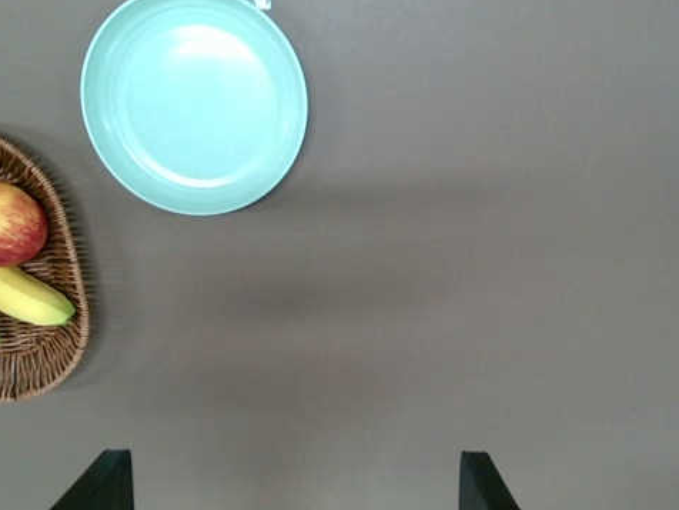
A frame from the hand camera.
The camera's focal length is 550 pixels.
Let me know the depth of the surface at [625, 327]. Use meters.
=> The surface at [625, 327] appears at a camera distance of 0.591m.
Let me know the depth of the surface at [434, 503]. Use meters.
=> The surface at [434, 503] appears at a camera distance of 0.656m.
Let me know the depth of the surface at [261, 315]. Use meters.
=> The surface at [261, 315] appears at a camera distance of 0.573m.
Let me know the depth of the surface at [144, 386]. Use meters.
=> The surface at [144, 386] appears at a camera distance of 0.595m.
